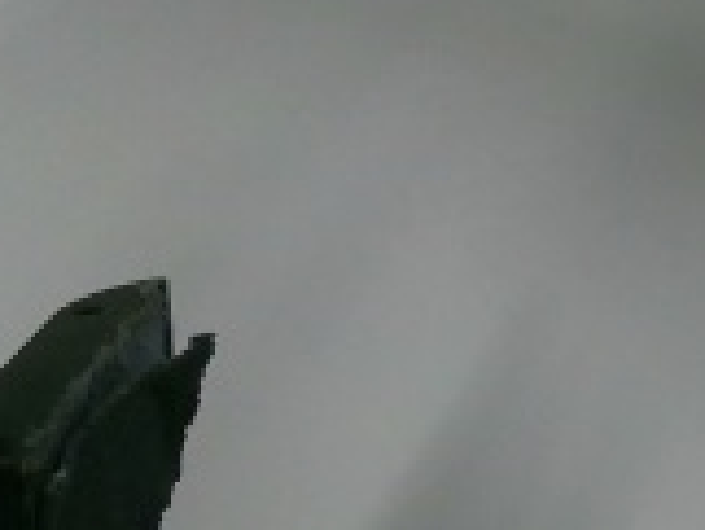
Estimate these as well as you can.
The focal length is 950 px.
Checking the surface at (475, 6) against the surface at (444, 374), the farther from the camera turns out to be the surface at (475, 6).
Checking the surface at (234, 300) against the surface at (308, 32), the farther from the camera turns out to be the surface at (308, 32).
Checking the surface at (32, 37) against the surface at (194, 308), the farther from the camera turns out to be the surface at (32, 37).
The distance between the camera and the surface at (243, 457) comes out to 191 millimeters.
The Euclidean distance from the surface at (234, 300) to the surface at (194, 308) measures 9 millimeters.
